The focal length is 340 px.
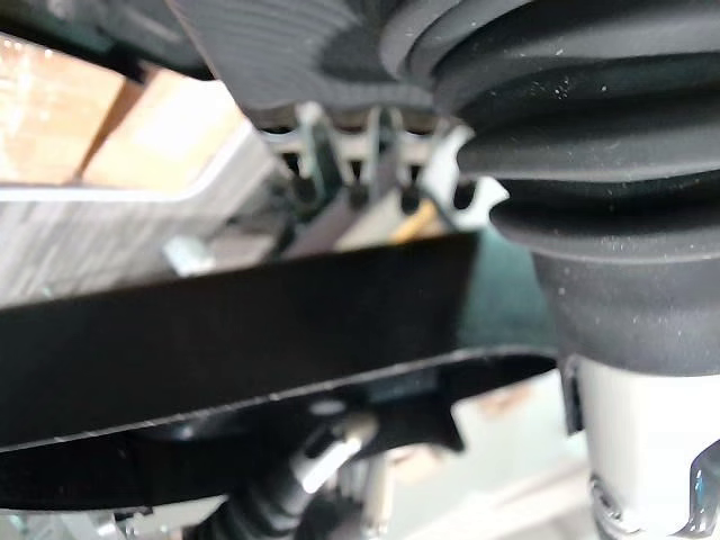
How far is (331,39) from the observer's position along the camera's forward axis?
74 millimetres

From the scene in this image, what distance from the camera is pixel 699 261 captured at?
59mm

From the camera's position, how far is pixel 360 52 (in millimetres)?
77

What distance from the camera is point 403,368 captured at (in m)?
0.116

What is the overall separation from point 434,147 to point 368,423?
0.133 metres

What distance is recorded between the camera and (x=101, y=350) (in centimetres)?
10.1

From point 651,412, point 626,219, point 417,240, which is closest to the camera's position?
point 626,219

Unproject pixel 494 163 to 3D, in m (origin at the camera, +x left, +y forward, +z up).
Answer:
(-0.022, 0.061, 0.021)

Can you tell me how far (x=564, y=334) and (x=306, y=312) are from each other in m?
0.080

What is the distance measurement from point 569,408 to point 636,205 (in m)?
0.074

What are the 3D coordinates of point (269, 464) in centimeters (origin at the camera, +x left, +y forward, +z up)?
(4.7, 15.9, -8.5)

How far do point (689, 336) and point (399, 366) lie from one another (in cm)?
7.4

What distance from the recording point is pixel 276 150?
0.412 feet

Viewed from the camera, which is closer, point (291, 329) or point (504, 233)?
point (504, 233)

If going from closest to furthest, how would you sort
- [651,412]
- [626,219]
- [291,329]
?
[626,219]
[651,412]
[291,329]

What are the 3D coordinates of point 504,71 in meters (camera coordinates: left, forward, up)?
(-0.021, 0.052, 0.033)

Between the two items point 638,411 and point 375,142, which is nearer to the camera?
point 638,411

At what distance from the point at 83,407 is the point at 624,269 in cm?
13.7

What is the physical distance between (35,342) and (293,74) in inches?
4.00

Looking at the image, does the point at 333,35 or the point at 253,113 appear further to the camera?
the point at 253,113

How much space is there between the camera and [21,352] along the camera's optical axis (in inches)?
3.56

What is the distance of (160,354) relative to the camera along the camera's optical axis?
0.106 meters

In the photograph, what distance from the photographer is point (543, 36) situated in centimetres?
4.7
